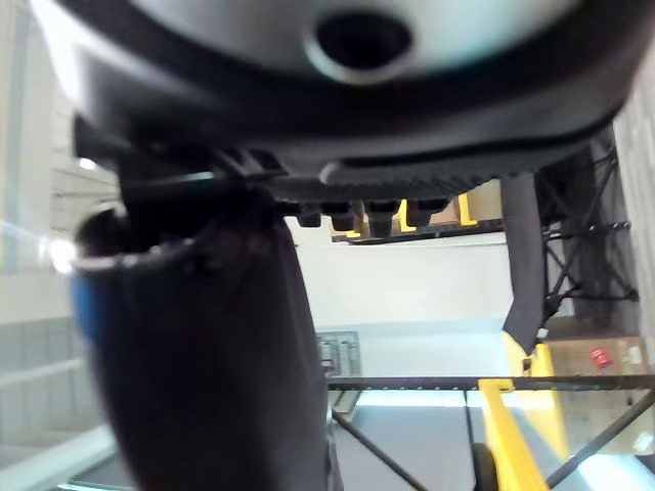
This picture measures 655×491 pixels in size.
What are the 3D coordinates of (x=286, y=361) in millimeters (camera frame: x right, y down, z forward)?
(-10, 23, 63)

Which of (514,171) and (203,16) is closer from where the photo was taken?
(203,16)

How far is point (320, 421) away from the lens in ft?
0.249

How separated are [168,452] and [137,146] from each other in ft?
0.175

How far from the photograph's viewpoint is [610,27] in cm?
4.2

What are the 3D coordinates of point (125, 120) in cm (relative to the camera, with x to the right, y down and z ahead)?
(-3.4, -2.1, 5.1)

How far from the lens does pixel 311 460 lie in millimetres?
70

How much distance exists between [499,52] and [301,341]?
6.2cm

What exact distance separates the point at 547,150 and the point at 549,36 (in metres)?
0.020

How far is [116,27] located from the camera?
0.142ft

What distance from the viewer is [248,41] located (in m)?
0.042

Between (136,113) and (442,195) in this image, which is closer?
(136,113)

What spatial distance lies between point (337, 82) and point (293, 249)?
0.119 ft

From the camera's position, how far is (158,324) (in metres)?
0.047

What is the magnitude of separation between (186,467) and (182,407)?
0.013m

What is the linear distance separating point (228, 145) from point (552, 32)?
0.165ft

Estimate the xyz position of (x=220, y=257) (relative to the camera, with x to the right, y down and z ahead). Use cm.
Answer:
(-1.9, 0.1, 5.1)

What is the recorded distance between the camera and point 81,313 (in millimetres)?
46

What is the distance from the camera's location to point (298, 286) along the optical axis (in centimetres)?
7.0

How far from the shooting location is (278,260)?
0.063 meters

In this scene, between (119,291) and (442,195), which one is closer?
(119,291)
